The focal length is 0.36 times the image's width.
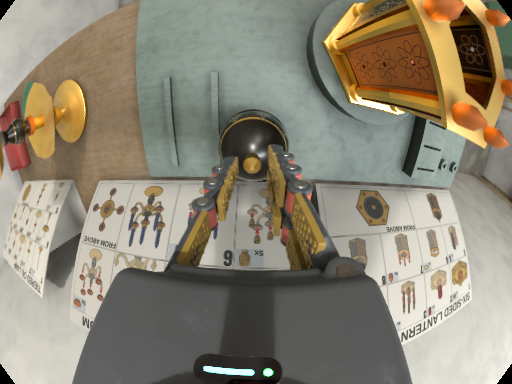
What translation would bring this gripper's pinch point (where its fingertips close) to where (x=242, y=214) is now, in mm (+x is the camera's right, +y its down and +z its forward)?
(-17, 50, 107)

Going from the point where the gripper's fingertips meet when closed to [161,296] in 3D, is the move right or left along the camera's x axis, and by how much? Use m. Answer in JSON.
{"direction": "left", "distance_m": 0.023}

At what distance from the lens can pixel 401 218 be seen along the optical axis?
272 millimetres

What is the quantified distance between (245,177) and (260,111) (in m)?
0.090

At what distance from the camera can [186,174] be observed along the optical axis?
11.44 inches

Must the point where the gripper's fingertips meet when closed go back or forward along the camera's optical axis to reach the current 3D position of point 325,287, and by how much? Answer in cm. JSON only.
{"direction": "back", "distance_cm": 12.2}

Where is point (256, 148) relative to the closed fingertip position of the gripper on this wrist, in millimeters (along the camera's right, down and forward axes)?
(4, -31, 32)

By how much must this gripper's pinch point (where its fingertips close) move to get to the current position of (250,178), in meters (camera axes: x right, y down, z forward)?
(-0.004, -0.001, 0.067)

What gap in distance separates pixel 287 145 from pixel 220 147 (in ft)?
0.275

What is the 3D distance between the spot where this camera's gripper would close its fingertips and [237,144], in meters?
0.055

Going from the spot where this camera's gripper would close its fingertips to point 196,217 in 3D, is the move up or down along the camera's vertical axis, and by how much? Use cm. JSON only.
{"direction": "down", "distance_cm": 3.1}

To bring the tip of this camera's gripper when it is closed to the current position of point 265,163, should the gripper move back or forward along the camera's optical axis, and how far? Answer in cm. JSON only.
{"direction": "forward", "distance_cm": 4.4}

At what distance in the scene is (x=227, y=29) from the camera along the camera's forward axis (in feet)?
0.587

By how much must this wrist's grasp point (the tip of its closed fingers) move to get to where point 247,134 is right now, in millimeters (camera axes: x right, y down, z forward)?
(-6, -48, 32)

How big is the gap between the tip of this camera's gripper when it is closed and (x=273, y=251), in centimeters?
13.1

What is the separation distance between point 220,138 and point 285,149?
0.082 metres

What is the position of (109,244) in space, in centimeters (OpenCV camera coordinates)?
(-25.1, 9.0, 23.9)

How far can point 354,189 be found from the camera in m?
0.301

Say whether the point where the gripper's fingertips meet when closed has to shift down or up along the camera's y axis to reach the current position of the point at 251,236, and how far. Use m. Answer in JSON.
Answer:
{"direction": "down", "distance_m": 0.080}

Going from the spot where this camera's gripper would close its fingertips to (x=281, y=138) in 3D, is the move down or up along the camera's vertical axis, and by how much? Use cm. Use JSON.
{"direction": "up", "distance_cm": 4.7}
